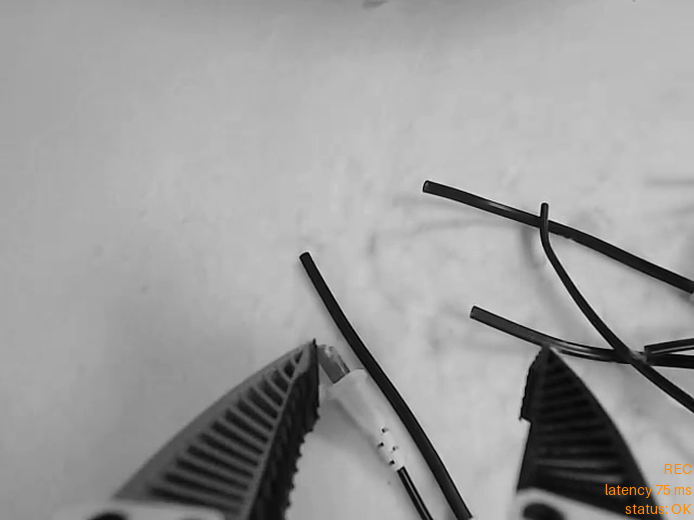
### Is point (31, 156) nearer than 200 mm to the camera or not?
No

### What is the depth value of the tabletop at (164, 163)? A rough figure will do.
~274 mm

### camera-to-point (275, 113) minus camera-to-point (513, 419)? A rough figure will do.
~97 mm

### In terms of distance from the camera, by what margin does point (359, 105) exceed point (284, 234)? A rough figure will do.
~38 mm

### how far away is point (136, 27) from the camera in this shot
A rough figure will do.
~342 mm

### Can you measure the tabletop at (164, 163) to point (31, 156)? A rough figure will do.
~85 mm

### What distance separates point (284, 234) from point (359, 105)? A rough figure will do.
~93 mm

